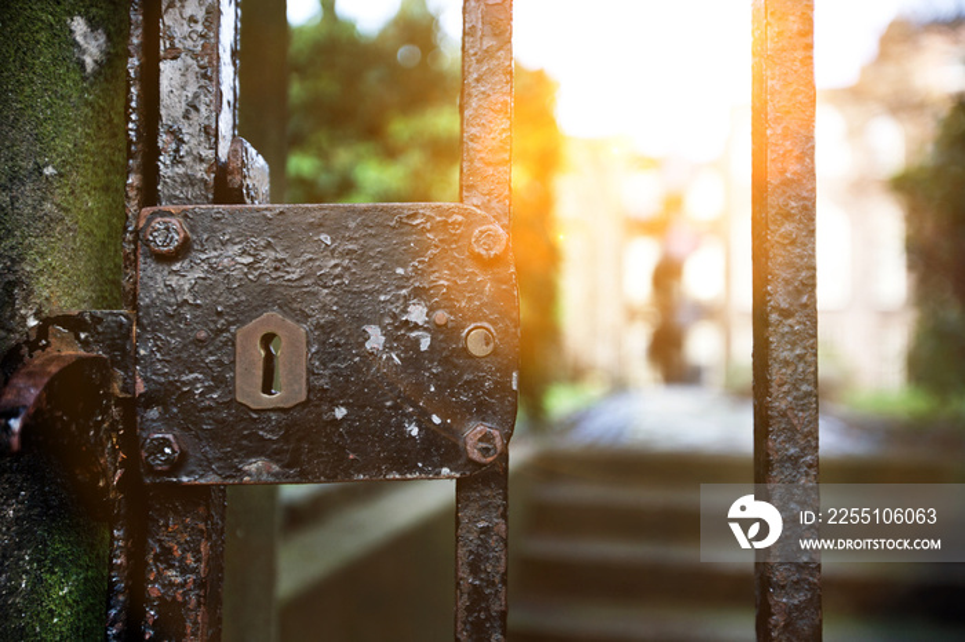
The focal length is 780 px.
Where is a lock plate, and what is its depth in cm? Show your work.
Pixel: (349, 331)
Edges: (137, 347), (517, 334)
Apparent size = √((517 − 137)² + (347 − 334)²) = 380 px
Physical size ≈ 16.7 cm
Distance from the camera = focal length × physical size / apparent size = 780 × 16.7 / 380 = 34.3 cm
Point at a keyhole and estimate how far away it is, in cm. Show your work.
Pixel: (270, 364)
Edges: (270, 332), (270, 396)
Apparent size = 396 − 332 = 64 px
Physical size ≈ 2.8 cm
Distance from the camera = focal length × physical size / apparent size = 780 × 2.8 / 64 = 34.1 cm
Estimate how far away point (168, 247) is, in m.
0.338
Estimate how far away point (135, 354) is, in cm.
33.8
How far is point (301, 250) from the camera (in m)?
0.345
